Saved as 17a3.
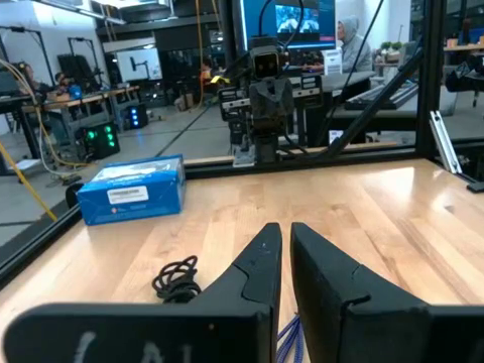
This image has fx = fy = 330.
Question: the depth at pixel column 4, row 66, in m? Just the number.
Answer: 3.88

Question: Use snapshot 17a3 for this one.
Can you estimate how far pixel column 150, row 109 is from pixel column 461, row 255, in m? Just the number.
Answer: 6.40

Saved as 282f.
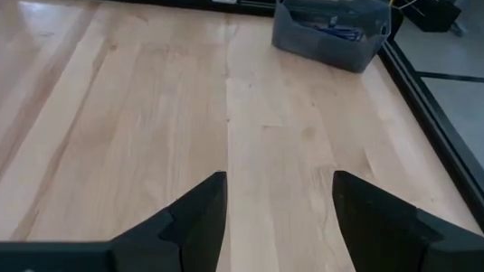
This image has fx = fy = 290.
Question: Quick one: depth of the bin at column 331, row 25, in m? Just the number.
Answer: 0.51

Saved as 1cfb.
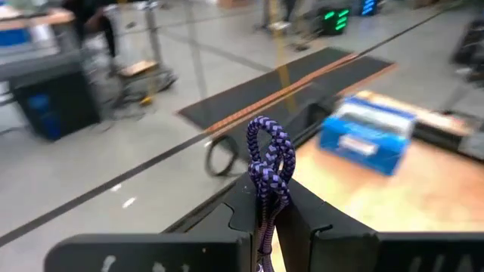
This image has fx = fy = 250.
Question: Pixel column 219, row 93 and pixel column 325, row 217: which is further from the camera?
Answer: pixel column 219, row 93

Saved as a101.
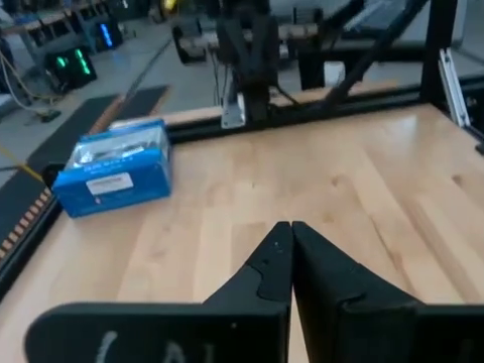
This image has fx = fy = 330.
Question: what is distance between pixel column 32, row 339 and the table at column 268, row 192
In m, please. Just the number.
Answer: 0.49

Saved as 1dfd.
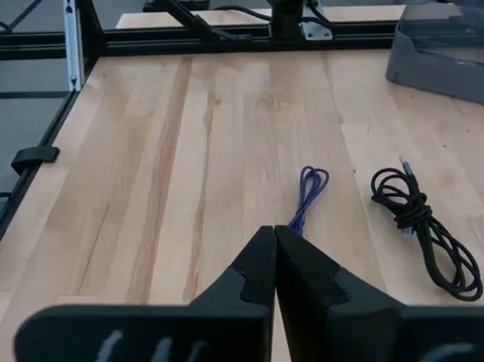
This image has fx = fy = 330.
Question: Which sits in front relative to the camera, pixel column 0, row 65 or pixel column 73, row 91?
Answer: pixel column 73, row 91

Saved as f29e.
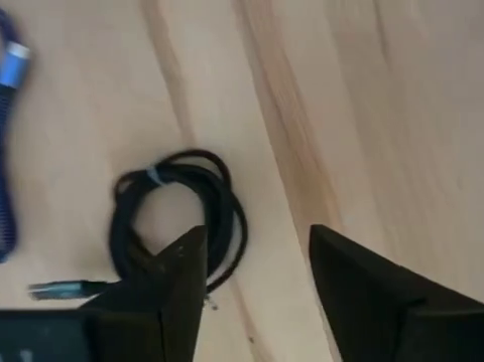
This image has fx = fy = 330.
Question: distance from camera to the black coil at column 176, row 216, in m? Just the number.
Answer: 0.20

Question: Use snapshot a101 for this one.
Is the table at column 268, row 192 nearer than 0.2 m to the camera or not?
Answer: No

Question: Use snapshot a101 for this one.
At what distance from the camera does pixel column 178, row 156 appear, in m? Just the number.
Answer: 0.68

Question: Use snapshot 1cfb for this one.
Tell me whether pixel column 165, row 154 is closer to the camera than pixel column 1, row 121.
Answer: Yes

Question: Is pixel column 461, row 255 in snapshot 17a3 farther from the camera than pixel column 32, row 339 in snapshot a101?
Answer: Yes

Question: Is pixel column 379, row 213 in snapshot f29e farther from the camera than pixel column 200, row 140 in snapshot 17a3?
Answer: No

